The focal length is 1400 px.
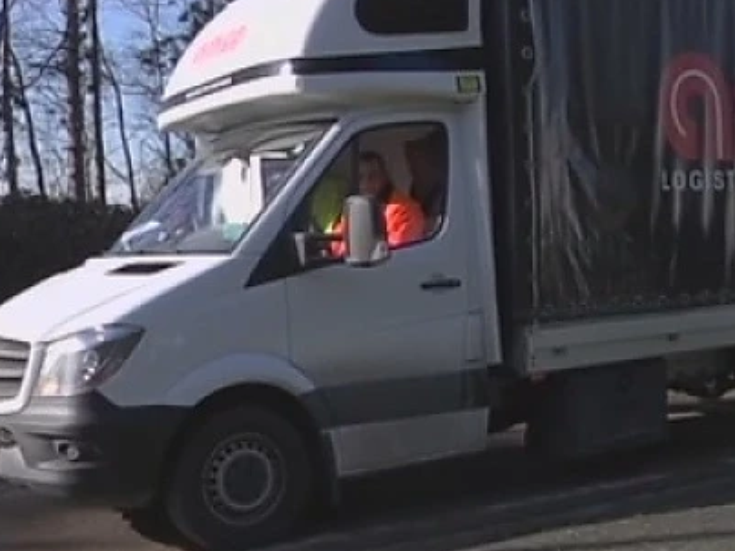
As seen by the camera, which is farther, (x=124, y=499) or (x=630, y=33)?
(x=630, y=33)

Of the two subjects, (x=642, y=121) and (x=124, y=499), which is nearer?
(x=124, y=499)

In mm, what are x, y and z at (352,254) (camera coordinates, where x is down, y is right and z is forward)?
(-112, -76, 7446)

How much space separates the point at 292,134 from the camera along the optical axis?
321 inches

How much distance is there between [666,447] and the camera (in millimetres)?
10380

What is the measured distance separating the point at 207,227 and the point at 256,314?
779 mm

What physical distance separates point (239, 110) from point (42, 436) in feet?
7.70

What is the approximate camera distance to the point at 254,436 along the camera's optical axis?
7.52 meters

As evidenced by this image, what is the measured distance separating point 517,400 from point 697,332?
1.47m

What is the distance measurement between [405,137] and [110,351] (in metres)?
2.25

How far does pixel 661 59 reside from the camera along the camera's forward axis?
9.26m

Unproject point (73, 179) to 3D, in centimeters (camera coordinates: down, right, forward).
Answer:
(-190, -581, 2819)

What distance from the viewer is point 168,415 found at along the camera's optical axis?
7.15 metres

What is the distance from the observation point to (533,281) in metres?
8.47

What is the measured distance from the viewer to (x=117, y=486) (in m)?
7.15

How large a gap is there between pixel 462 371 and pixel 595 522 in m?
1.17

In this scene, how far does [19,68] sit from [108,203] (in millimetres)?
11048

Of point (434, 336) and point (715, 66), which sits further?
point (715, 66)

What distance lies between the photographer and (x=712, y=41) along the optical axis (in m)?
9.62

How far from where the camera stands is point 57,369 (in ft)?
23.3

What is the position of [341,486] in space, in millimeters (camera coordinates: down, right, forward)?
(1382, -165, 9217)
